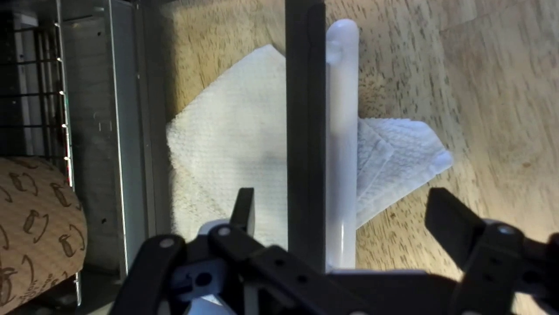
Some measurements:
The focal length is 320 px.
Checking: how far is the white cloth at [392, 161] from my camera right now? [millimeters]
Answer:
229mm
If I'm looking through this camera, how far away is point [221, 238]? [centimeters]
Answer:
11.0cm
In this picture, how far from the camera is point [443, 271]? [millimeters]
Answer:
233mm
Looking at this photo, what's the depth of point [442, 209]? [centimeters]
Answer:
14.3cm
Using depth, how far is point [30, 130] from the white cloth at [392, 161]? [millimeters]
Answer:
330mm
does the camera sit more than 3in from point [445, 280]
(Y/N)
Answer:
Y
